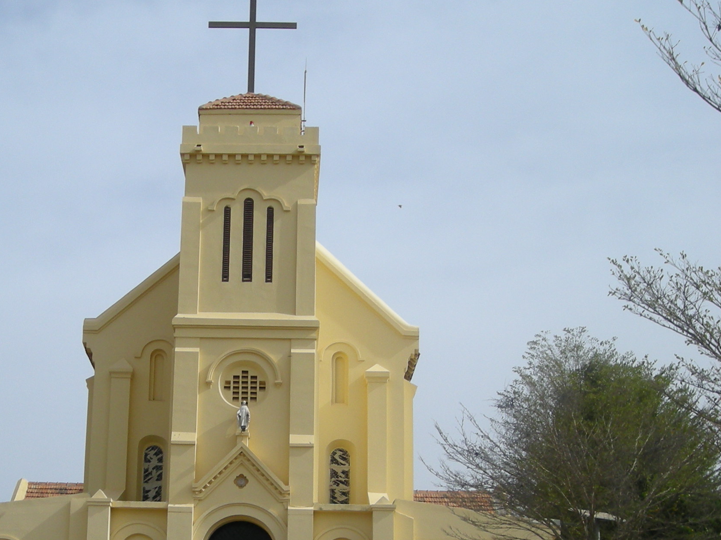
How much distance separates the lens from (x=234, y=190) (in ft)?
109

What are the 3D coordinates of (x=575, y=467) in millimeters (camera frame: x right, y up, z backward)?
(3777, -3475, -23130)

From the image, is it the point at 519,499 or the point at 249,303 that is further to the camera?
the point at 249,303

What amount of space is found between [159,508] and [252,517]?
87.2 inches

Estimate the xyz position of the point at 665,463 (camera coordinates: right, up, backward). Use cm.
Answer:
(585, -374, -2545)

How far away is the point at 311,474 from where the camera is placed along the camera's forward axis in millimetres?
30515

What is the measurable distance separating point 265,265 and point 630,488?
12.0 m

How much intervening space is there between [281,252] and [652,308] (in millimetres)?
18117

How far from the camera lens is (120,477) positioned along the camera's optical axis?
31.7 metres

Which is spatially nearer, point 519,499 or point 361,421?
point 519,499

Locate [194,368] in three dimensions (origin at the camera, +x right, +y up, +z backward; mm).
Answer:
(-3999, -2364, -31278)

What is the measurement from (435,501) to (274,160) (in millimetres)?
9640

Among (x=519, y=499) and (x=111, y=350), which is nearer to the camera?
(x=519, y=499)

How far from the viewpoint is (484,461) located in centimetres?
2991

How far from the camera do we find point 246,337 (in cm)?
3188

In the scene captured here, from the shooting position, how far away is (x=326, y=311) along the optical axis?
110 ft

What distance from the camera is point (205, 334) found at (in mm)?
31845

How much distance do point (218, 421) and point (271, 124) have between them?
25.7 ft

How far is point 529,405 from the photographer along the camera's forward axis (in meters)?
37.1

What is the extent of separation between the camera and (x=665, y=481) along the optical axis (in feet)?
82.0

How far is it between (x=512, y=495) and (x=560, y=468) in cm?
421
